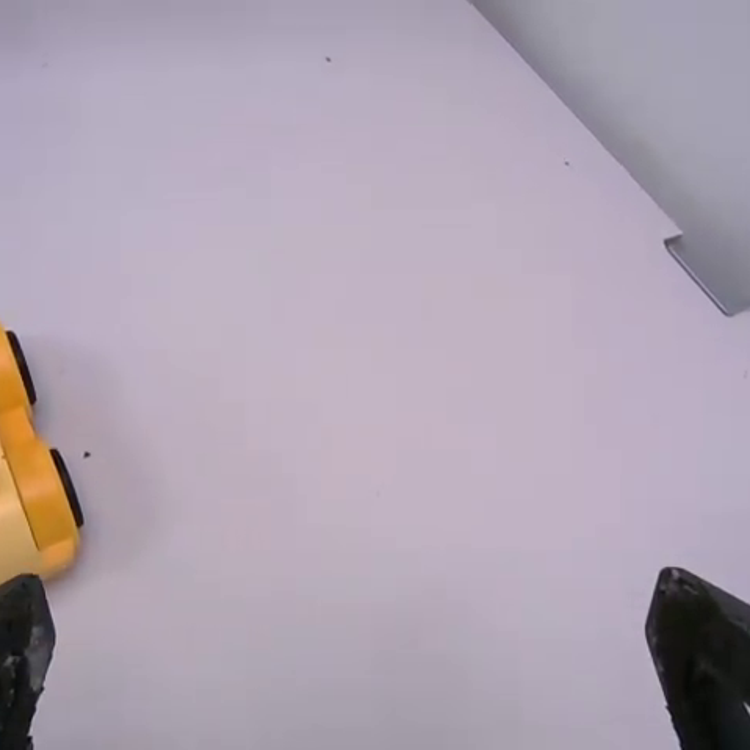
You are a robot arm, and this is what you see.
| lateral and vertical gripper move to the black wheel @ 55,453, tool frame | 9.3 cm left; 3.1 cm down. |
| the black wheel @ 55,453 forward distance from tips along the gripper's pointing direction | 9.2 cm. |
